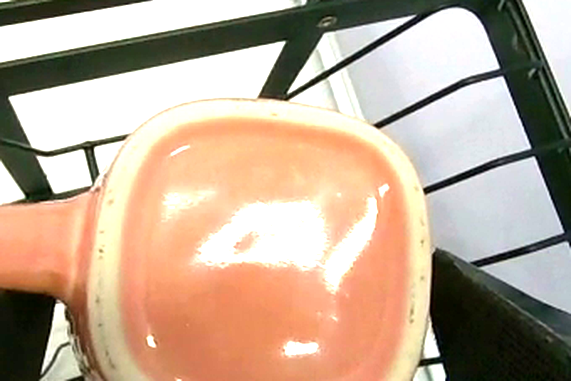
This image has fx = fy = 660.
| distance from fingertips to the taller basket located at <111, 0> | 6.1 cm. |
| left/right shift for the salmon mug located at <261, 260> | Right: 0.4 cm. |
